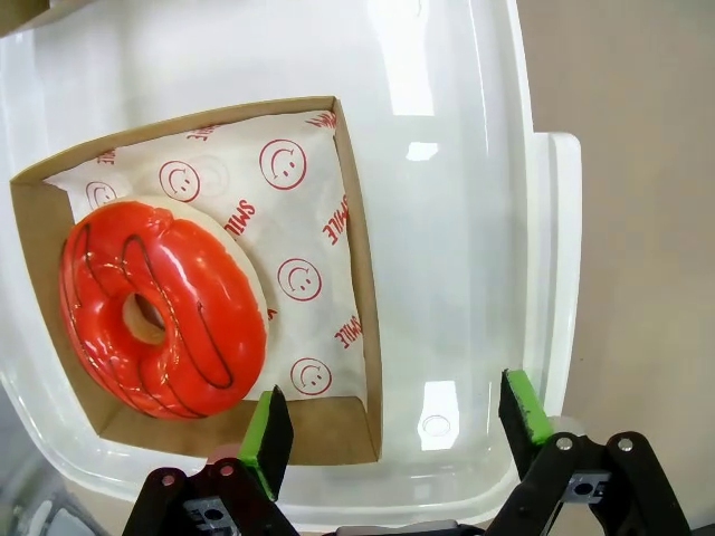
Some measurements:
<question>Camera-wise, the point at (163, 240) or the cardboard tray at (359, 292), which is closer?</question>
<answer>point at (163, 240)</answer>
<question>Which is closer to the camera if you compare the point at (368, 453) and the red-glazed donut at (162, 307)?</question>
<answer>red-glazed donut at (162, 307)</answer>
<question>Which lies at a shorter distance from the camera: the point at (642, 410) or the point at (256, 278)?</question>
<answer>point at (256, 278)</answer>
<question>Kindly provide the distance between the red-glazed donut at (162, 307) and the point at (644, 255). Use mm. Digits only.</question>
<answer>194</answer>
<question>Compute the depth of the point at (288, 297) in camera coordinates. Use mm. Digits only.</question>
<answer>150</answer>
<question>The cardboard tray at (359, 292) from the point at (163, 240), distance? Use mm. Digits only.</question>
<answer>70</answer>
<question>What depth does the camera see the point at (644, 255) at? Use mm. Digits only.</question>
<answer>146</answer>
